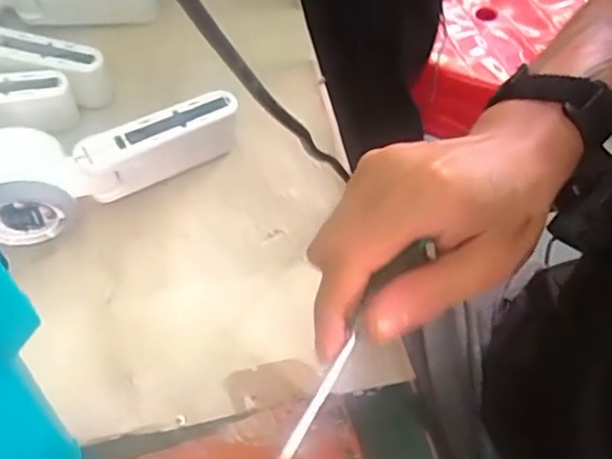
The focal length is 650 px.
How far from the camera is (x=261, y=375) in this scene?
359mm

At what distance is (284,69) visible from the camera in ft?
1.56

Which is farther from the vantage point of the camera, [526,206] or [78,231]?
[78,231]

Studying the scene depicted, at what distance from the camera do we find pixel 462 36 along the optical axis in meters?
0.89

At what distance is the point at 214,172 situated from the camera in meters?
0.43

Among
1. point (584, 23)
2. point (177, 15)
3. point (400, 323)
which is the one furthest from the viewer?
point (177, 15)

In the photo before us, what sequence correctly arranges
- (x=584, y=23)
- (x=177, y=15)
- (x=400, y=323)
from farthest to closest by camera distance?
(x=177, y=15), (x=584, y=23), (x=400, y=323)

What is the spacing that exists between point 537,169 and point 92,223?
0.26 metres

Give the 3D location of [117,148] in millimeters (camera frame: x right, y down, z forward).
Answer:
(-112, -48, 382)

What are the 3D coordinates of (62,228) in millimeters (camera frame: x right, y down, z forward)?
(-150, -1, 396)

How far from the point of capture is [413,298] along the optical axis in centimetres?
26.8

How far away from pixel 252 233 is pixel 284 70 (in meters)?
0.14

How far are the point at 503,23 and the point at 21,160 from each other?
72.3 cm

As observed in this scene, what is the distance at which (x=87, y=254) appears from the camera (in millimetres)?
394

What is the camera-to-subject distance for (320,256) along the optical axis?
0.28 metres

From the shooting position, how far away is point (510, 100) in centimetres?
34.6

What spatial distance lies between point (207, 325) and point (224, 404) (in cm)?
4.7

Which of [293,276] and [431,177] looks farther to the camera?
[293,276]

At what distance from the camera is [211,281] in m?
0.39

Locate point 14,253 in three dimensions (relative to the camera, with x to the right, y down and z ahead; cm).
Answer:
(-17.6, 1.4, 39.0)

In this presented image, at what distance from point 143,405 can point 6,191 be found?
13.8 cm

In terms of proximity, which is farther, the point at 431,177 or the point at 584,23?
the point at 584,23

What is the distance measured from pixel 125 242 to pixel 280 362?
123 millimetres
